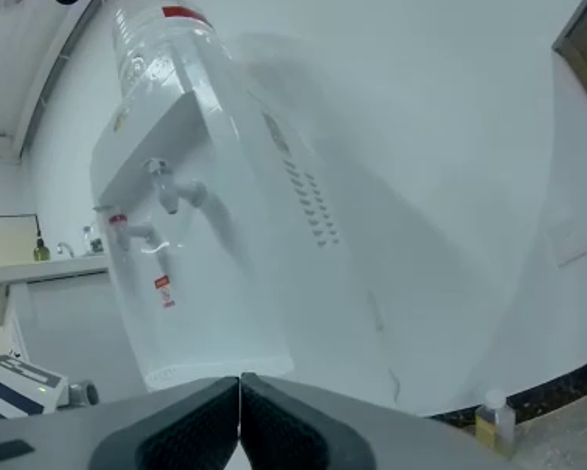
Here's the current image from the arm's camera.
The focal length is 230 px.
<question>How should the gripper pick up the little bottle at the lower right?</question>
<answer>Grip it gently around its body and keep it upright so nothing spills.</answer>
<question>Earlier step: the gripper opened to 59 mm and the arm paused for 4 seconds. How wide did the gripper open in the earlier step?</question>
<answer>59 mm</answer>
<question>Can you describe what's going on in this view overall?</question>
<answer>A white water cooler with a large clear bottle on top stands against a plain white wall, seen at a tilt from a low angle. Dark gripper fingers show at the bottom edge, a counter with a faucet and a bottle is off to the left, and a small bottle with yellowish contents sits at the lower right.</answer>
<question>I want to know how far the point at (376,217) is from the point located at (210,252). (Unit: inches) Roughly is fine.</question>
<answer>14 in</answer>
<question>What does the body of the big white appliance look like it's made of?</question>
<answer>Glossy white plastic</answer>
